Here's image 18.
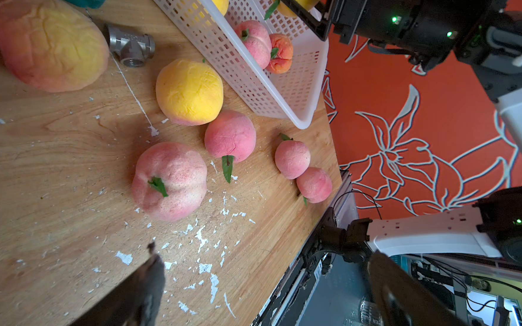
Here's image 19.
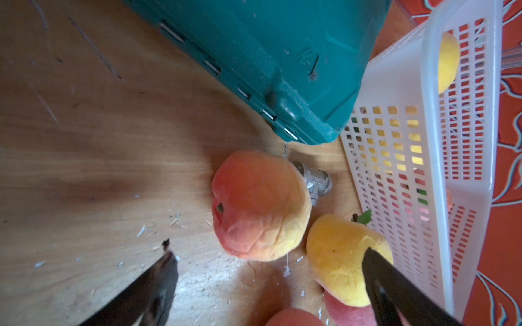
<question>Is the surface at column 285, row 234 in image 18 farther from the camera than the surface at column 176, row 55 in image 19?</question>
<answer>yes</answer>
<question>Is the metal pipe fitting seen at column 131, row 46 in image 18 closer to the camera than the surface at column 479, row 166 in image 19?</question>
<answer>yes</answer>
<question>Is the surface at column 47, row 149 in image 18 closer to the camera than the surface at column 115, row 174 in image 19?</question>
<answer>no</answer>
